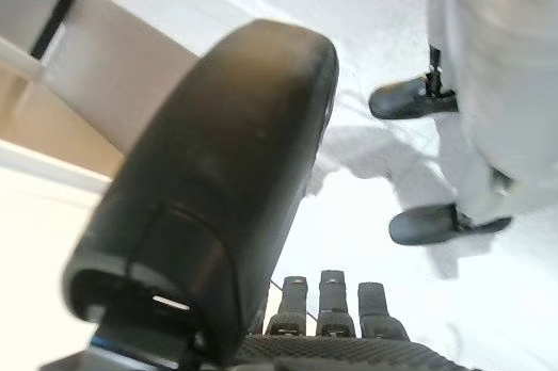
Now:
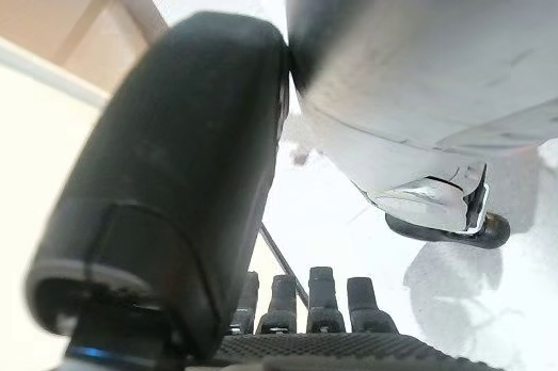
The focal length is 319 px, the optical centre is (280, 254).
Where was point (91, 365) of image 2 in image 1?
moved
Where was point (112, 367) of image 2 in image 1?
moved
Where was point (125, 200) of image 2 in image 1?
moved
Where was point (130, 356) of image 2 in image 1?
on the gripper
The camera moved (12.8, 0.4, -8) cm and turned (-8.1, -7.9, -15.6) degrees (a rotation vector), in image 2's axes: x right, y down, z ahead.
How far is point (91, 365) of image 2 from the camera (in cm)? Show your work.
Match in image 1: it moved, so can't triangulate
Depth by eye ~ 5.4 cm
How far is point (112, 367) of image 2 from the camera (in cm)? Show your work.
Match in image 1: it moved, so can't triangulate
Depth by eye ~ 5.4 cm
